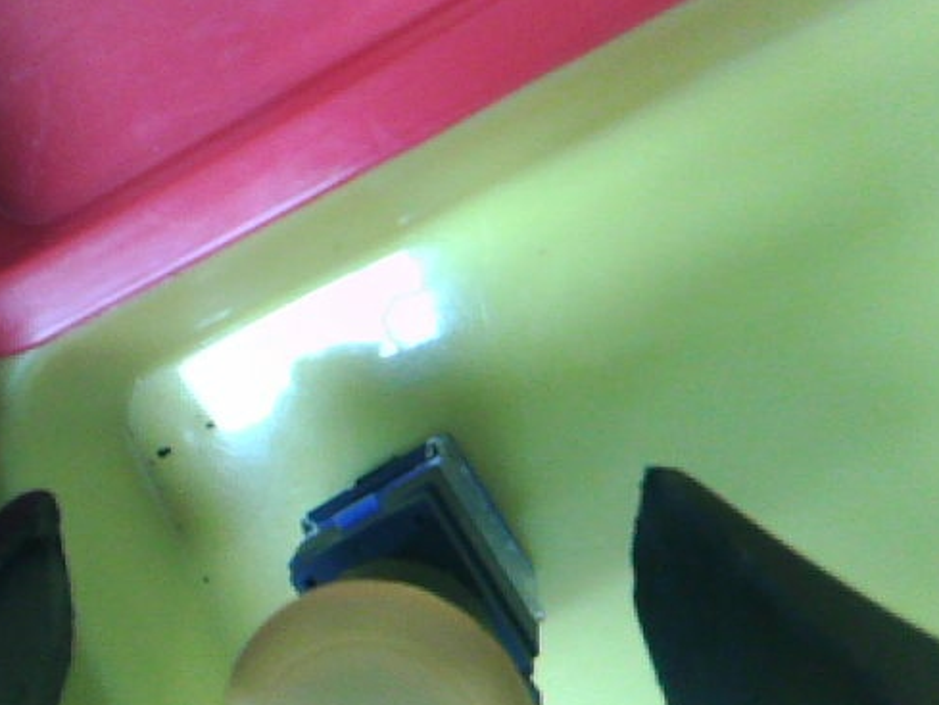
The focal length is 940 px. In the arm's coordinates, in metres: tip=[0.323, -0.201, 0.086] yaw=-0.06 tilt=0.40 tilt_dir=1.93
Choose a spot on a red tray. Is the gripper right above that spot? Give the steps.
Red tray: pixel (12, 112)
Going straight down, the gripper lands at: (366, 556)
Gap right in the image: about -0.081 m
Gap up in the image: about 0.071 m
Image right, in the arm's axes = (cos(yaw), sin(yaw)) = (cos(-0.06), sin(-0.06)) = (0.998, -0.060)
Image up, in the arm's axes = (-sin(yaw), cos(yaw)) = (0.060, 0.998)
Move = gap right * image right + gap up * image up = -0.081 * (0.998, -0.060) + 0.071 * (0.060, 0.998) = (-0.077, 0.076) m
Target = tip + move = (0.323, -0.201) + (-0.077, 0.076) = (0.246, -0.125) m
Distance to move = sqrt((-0.077)^2 + 0.076^2) = 0.108 m
Lined up (within 0.02 m)? 0.108 >= 0.02, so no
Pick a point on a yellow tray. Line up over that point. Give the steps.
Yellow tray: pixel (682, 256)
Going straight down, the gripper lands at: (366, 556)
Gap right in the image: about 0.050 m
Gap up in the image: about 0.038 m
Image right, in the arm's axes = (cos(yaw), sin(yaw)) = (cos(-0.06), sin(-0.06)) = (0.998, -0.060)
Image up, in the arm's axes = (-sin(yaw), cos(yaw)) = (0.060, 0.998)
Move = gap right * image right + gap up * image up = 0.050 * (0.998, -0.060) + 0.038 * (0.060, 0.998) = (0.052, 0.035) m
Target = tip + move = (0.323, -0.201) + (0.052, 0.035) = (0.375, -0.166) m
Distance to move = sqrt(0.052^2 + 0.035^2) = 0.063 m
Already lined up (within 0.02 m)? 0.063 >= 0.02, so no
